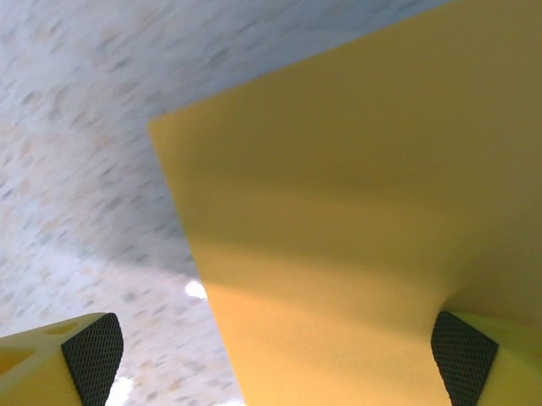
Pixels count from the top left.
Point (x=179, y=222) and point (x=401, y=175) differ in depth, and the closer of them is point (x=401, y=175).
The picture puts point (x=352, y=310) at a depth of 10.0 centimeters.
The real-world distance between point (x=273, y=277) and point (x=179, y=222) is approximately 3.6 centimeters.
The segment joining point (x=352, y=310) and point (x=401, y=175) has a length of 4.3 centimeters.
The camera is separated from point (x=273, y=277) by 10.4 centimeters.
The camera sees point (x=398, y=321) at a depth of 9.7 centimeters.
